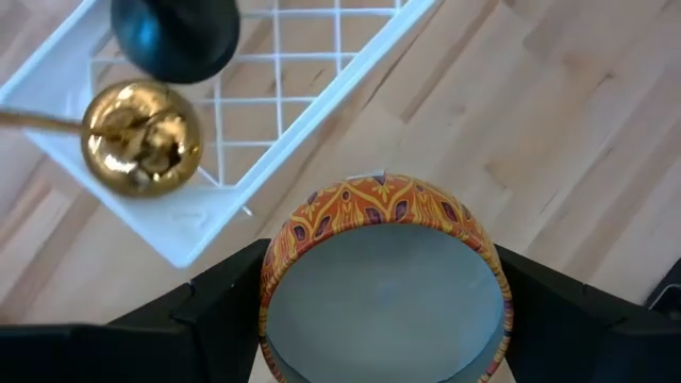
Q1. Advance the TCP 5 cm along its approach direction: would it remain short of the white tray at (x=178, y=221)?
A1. yep

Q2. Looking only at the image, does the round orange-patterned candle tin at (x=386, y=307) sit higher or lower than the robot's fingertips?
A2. In the image, the round orange-patterned candle tin at (x=386, y=307) appears lower than the robot's fingertips.

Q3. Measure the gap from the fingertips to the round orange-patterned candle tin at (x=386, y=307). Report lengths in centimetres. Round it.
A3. The gap is 2 cm.

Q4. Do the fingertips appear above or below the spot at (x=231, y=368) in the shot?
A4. The fingertips appear above the spot at (x=231, y=368) in the shot.

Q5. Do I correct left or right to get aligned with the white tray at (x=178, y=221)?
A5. I'd say left.

